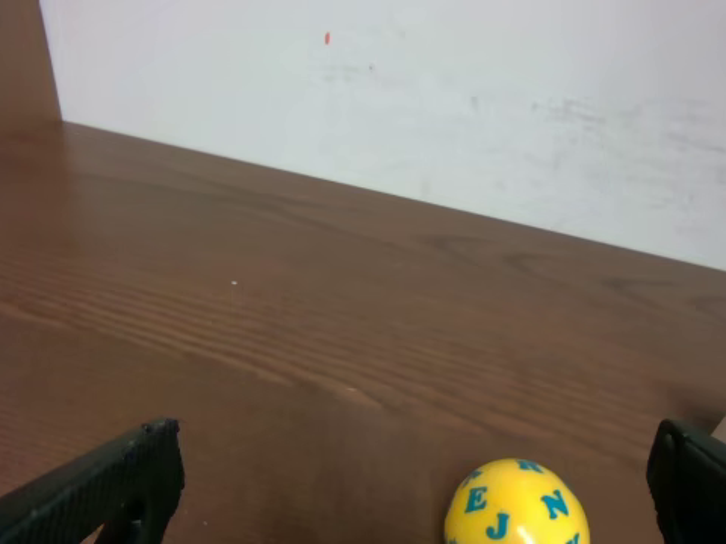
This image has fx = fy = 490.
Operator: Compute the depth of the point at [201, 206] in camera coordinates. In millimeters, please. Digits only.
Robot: 529
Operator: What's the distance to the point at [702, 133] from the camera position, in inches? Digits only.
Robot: 19.1
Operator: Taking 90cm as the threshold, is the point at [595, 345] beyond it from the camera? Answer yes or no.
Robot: no
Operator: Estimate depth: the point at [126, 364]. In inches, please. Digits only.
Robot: 13.0
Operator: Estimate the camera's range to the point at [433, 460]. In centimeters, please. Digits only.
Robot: 29.3
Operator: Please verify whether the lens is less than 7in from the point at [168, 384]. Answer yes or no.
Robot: no
